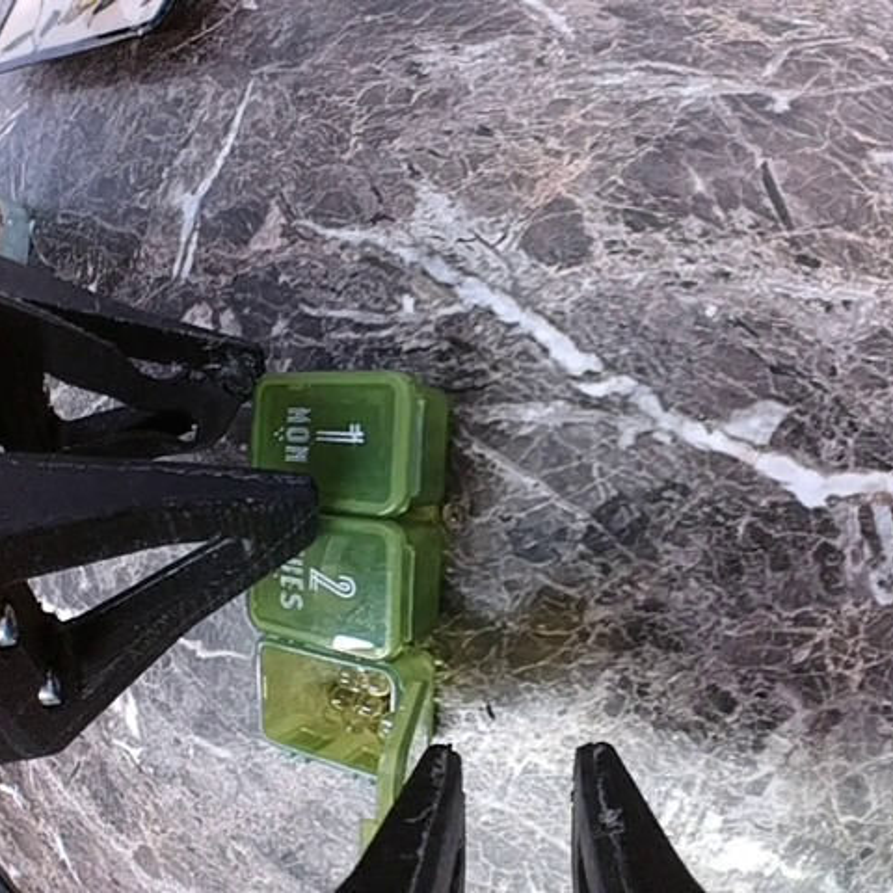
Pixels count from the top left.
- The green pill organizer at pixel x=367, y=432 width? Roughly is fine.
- 0.03m
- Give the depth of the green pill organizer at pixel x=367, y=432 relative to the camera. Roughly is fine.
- 0.12m
